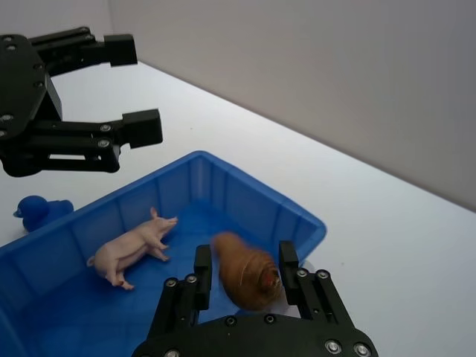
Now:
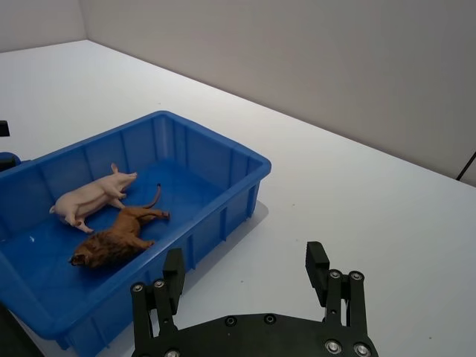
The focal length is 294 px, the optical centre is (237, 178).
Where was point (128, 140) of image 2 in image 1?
[163, 185]
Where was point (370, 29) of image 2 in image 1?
[435, 64]
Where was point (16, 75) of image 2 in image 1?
hidden
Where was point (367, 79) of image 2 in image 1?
[425, 118]
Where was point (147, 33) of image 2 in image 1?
[180, 49]
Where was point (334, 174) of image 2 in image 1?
[384, 224]
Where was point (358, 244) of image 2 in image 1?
[420, 321]
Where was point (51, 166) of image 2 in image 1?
[82, 221]
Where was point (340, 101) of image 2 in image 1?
[390, 137]
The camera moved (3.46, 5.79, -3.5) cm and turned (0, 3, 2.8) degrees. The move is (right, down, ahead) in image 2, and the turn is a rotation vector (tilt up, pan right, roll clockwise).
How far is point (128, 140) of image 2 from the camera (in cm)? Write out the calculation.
Same point in image 1: (163, 185)
Lens distortion: small
Without the rotation = (163, 185) rotated by (0, -3, -2.8) degrees = (147, 189)
Disparity in y = 189 - 140 = 49 px
Pixels from centre = 189 - 178 = 11 px
Depth = (focal length * move down - pixels from centre * move ahead) / disparity = (294 * 5.79 - 11 * (-3.5)) / 49 = (1702.26 - (-38.5)) / 49 = 1740.76 / 49 = 35.5 cm
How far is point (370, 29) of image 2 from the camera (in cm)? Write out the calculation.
Same point in image 1: (435, 64)
Lens distortion: small
Without the rotation = (435, 64) rotated by (0, -3, -2.8) degrees = (408, 59)
Disparity in x = 408 - 370 = 38 px
Pixels from centre = 408 - 237 = 171 px
Depth = (focal length * move right - pixels from centre * move ahead) / disparity = (294 * 3.46 - 171 * (-3.5)) / 38 = (1017.24 - (-598.5)) / 38 = 1615.74 / 38 = 42.5 cm
